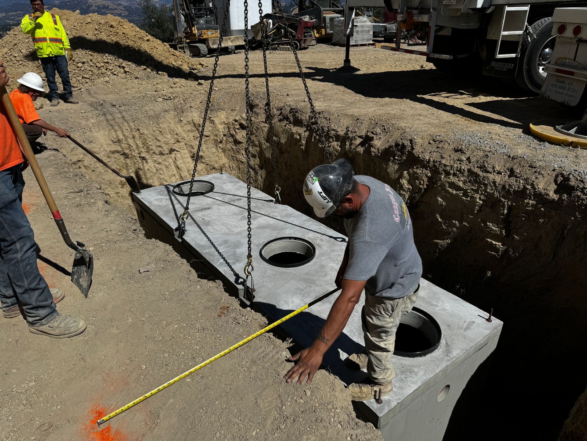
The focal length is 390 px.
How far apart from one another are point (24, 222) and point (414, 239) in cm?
504

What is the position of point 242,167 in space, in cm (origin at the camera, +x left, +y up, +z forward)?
(123, 128, 934)

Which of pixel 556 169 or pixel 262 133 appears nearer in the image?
pixel 556 169

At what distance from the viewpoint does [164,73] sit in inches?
443

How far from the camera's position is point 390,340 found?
281cm

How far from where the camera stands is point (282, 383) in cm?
298

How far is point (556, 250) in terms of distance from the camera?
4453 millimetres

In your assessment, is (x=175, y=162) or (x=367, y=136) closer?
(x=367, y=136)

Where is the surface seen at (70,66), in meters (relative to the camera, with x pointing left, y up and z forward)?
(6.21, 4.29, 10.79)

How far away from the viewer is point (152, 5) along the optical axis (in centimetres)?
3353

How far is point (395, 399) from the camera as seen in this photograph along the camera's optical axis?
3.12 meters

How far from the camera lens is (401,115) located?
6.68m

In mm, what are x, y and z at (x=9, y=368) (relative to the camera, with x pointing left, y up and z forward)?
(2258, -1176, 3076)

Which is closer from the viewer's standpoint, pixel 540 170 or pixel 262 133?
pixel 540 170

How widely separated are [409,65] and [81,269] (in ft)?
37.2

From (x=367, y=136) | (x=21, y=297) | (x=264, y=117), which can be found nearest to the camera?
(x=21, y=297)

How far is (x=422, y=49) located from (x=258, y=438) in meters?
10.7

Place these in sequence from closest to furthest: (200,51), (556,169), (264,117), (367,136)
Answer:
(556,169), (367,136), (264,117), (200,51)

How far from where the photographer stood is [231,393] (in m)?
2.94

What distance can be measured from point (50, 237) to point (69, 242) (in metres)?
1.61

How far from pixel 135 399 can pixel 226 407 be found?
0.70m

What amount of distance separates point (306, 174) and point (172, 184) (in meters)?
2.65

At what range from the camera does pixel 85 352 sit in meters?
3.29
